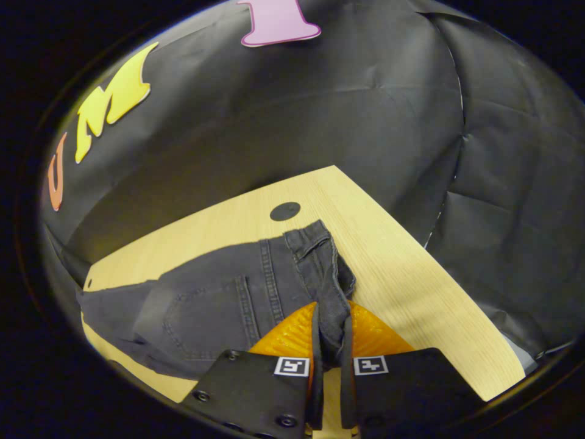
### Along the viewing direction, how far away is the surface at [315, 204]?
0.326 m.

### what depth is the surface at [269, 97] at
0.317 m.

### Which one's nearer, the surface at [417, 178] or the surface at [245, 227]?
The surface at [245, 227].

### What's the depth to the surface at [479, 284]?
0.448 m.

